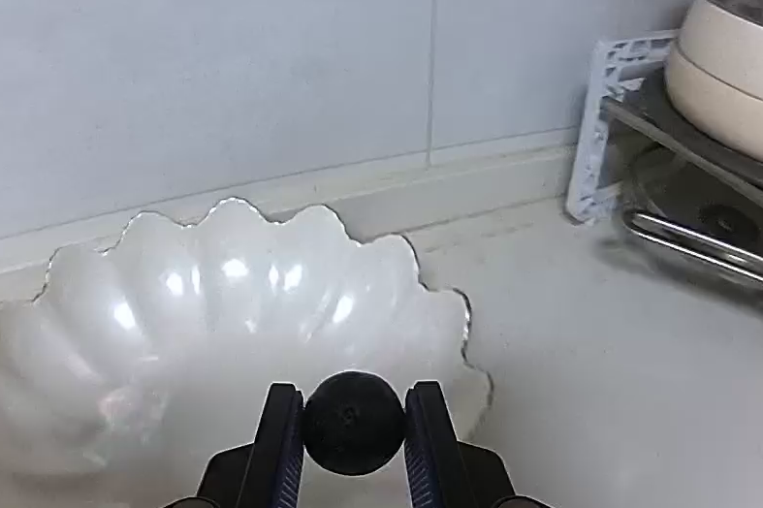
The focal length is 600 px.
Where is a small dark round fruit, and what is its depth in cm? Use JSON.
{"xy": [352, 419], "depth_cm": 11.5}
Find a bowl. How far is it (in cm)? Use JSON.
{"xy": [147, 353], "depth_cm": 36.9}
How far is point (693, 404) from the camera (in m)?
0.333
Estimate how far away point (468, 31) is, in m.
0.425
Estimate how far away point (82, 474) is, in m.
0.291
